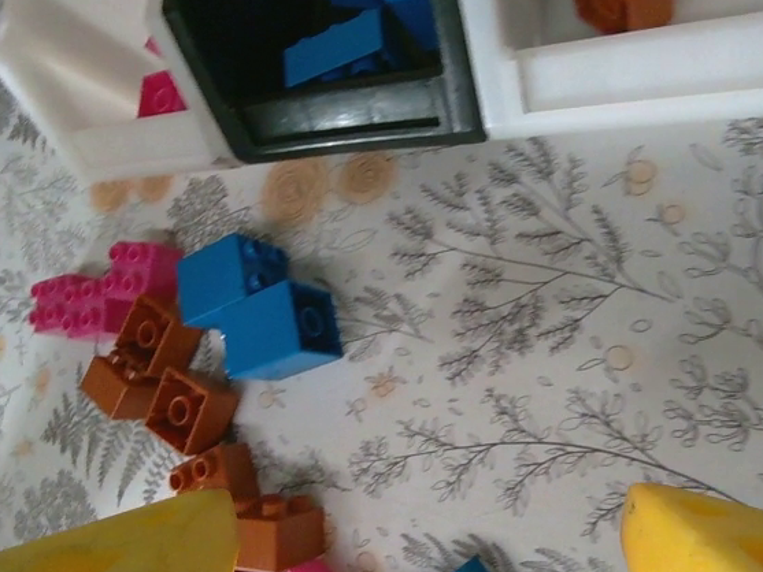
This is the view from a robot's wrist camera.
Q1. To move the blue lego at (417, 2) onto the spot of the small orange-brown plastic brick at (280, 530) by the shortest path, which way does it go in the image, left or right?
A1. Left.

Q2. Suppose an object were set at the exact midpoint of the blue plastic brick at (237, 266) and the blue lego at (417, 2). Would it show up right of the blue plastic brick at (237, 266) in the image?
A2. Yes.

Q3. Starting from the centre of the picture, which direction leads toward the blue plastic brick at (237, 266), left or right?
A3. Left.

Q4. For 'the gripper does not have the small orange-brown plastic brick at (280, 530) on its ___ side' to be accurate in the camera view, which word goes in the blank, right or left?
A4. Right.

